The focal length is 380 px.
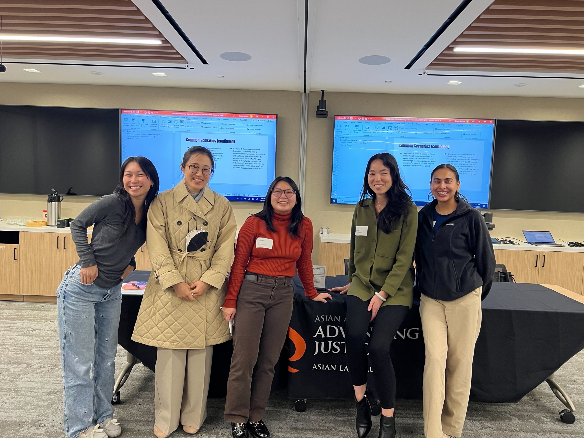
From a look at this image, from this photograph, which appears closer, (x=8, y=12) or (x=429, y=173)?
(x=8, y=12)

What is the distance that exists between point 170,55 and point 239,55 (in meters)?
0.72

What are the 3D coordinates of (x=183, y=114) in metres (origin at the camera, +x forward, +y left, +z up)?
(4.88, 1.38, 1.32)

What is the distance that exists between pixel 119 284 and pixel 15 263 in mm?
3368

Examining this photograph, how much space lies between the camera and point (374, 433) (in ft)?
7.34

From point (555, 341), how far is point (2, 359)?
13.1 ft

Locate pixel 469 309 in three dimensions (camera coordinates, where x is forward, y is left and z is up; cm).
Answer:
(205, -95, -48)

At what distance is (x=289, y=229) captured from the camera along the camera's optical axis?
7.30ft

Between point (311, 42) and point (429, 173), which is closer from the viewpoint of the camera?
point (311, 42)

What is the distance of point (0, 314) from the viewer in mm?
4176

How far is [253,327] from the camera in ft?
6.89

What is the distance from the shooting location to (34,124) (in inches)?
192

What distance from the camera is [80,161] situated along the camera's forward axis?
4.93 m

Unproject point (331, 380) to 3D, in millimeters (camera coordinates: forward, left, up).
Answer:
(2428, -247, -1022)

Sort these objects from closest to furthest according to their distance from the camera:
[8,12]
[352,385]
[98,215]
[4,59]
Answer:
[98,215], [352,385], [8,12], [4,59]

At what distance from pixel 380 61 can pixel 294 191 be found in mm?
2123

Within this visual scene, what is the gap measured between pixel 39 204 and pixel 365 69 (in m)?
4.42

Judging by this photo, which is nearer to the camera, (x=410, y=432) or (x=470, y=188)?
(x=410, y=432)

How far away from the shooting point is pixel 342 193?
4.96m

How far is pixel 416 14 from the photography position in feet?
8.84

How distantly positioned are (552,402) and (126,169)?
315 centimetres

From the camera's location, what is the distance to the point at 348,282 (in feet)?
8.95

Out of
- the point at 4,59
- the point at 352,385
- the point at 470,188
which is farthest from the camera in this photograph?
the point at 470,188
